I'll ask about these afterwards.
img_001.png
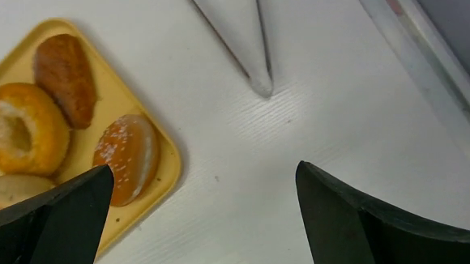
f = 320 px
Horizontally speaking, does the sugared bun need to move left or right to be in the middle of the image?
Right

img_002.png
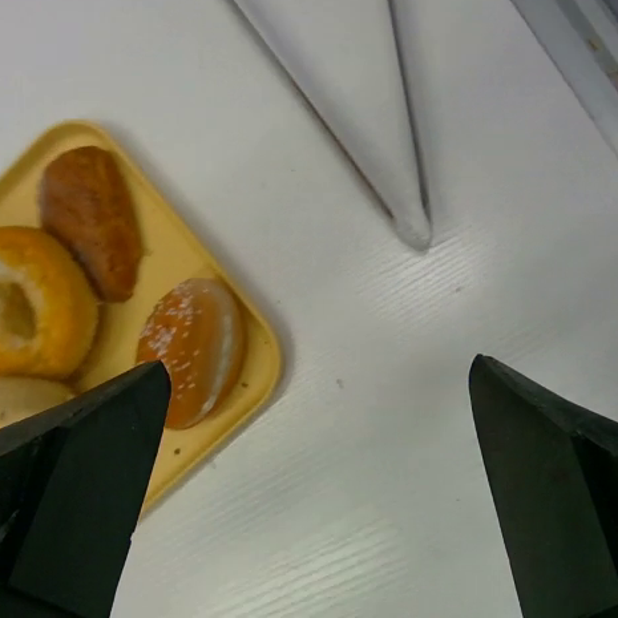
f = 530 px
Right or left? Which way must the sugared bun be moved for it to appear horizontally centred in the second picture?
Right

